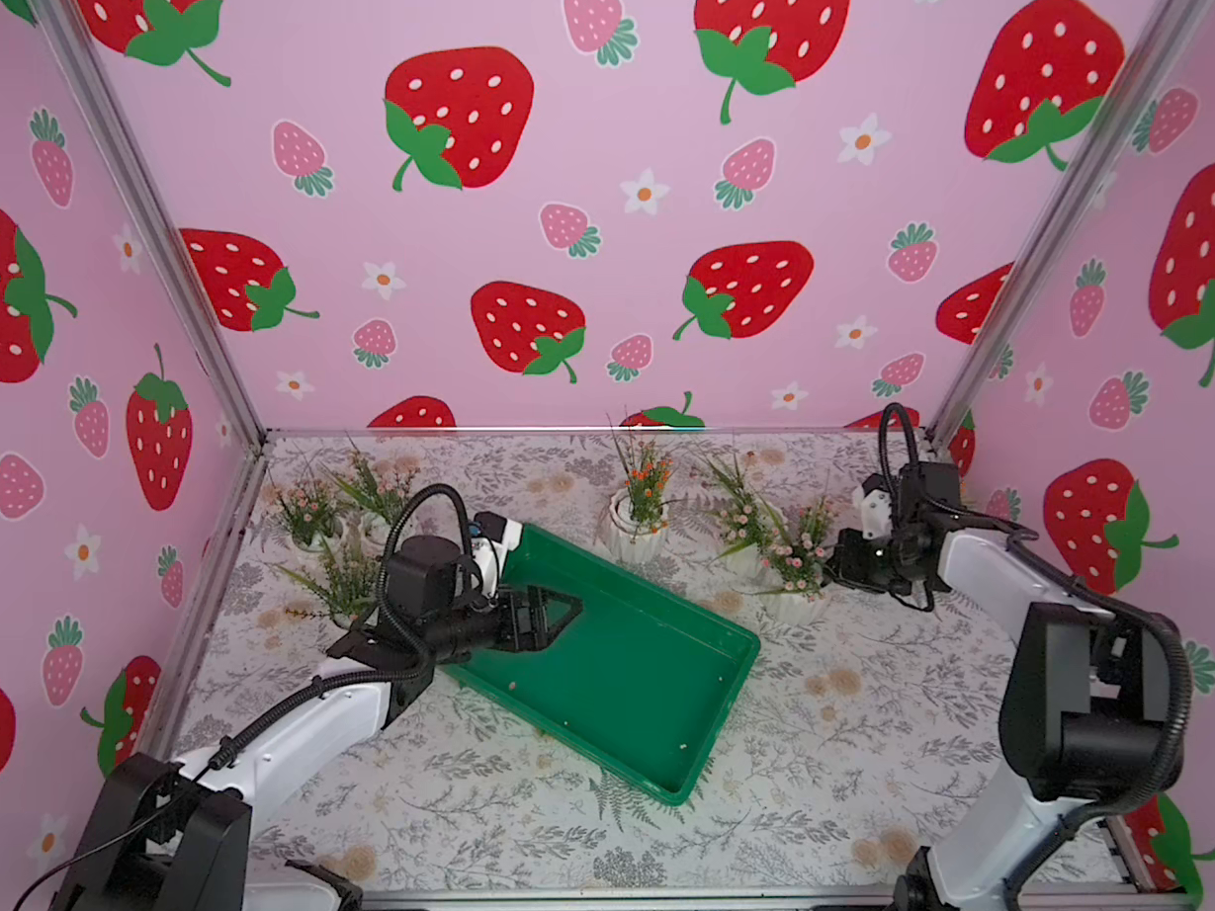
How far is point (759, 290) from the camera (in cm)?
107.8
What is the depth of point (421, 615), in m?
0.670
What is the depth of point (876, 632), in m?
0.998
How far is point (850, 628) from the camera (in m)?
0.998
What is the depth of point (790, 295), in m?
1.073
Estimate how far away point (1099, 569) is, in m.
0.910
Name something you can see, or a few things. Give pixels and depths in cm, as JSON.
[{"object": "orange gypsophila pot", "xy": [638, 515], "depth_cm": 104.3}]
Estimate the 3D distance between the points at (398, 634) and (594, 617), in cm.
41.1
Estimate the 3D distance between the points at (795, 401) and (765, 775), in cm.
63.9
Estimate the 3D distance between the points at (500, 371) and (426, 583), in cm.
59.3
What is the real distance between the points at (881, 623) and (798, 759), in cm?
24.2
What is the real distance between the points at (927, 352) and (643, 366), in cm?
45.4
